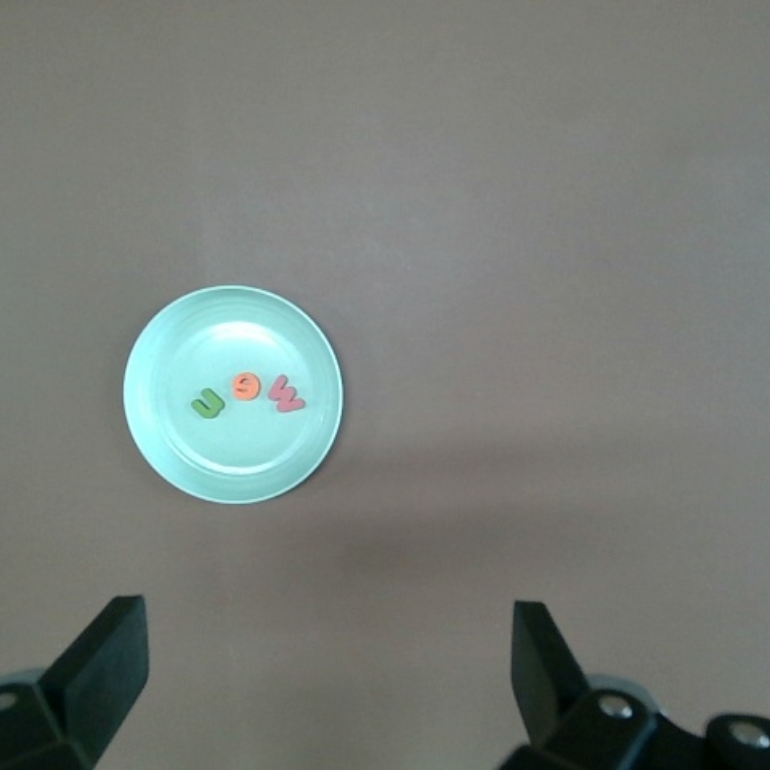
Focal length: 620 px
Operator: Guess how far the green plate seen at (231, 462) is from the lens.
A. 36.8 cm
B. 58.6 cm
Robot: B. 58.6 cm
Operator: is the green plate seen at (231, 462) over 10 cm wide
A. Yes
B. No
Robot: A. Yes
